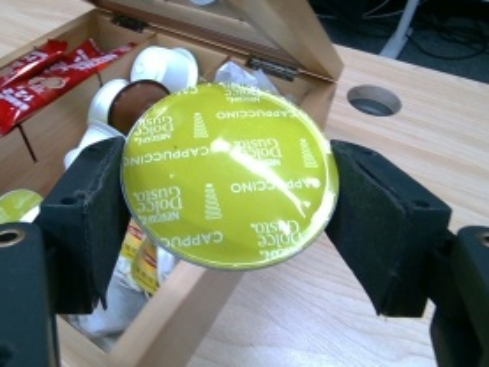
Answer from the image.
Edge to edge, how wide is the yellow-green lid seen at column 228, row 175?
0.047 m
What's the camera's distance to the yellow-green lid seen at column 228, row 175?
0.081 m
